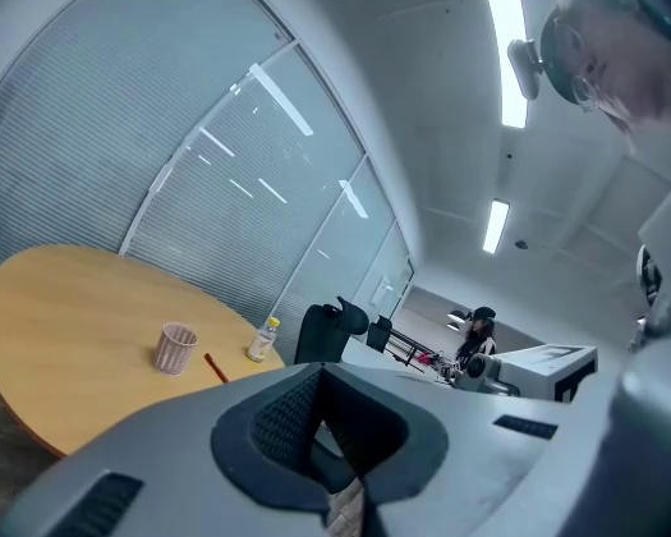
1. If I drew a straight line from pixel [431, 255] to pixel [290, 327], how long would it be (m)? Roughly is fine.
3.7
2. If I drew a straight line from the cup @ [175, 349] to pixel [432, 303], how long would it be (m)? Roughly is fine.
5.0
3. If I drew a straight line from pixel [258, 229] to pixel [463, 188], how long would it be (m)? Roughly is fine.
3.1
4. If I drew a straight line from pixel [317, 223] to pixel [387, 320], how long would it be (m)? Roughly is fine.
2.0
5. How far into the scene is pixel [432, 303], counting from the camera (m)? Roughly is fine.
4.5
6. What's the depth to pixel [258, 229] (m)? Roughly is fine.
1.2
